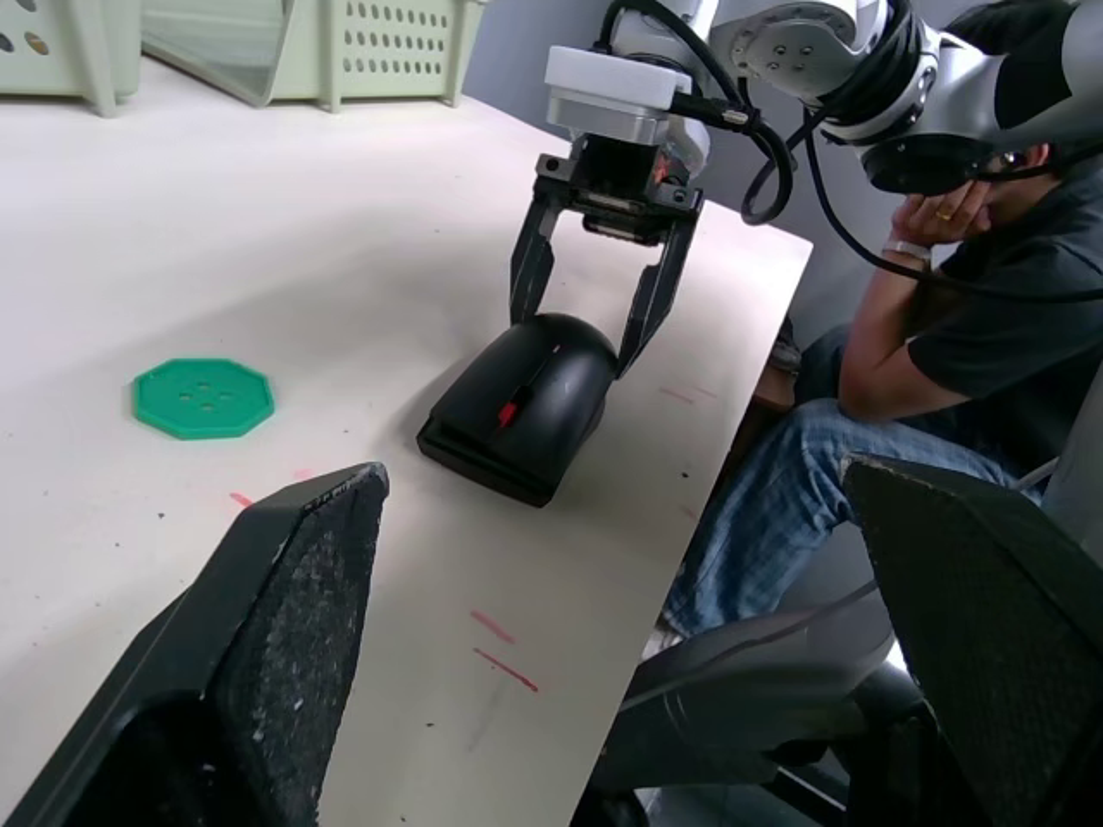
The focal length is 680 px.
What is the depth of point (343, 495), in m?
0.086
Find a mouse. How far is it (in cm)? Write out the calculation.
Location: (510, 422)
Edge pixels: (470, 365), (584, 438)
Span in the image = sqrt((584 - 470)^2 + (438 - 365)^2) = 135 px
Real span: about 5.6 cm
Distance from the camera = focal length * real span / span in the image = 680 * 5.6 / 135 = 28.2 cm
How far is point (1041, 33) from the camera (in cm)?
32.9
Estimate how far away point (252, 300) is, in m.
0.321
